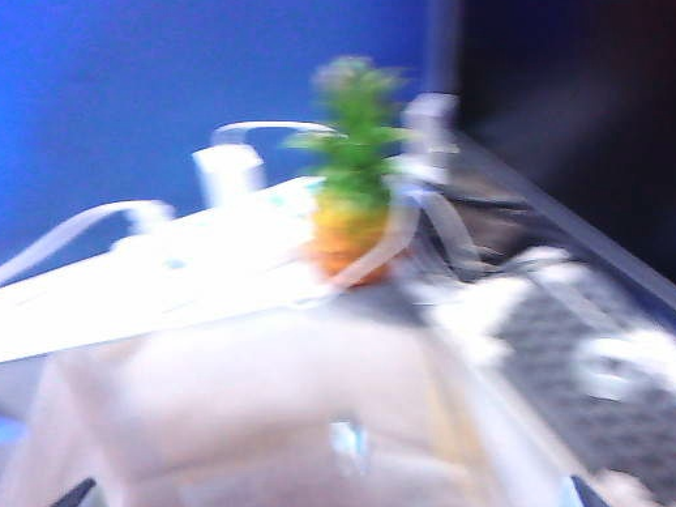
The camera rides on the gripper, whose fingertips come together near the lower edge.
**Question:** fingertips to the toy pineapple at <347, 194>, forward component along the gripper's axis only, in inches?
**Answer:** About 15.8 inches along the axis.

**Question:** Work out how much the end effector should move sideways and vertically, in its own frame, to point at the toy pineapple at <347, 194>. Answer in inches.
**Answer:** Go 1.4 inches left and 5.5 inches down.

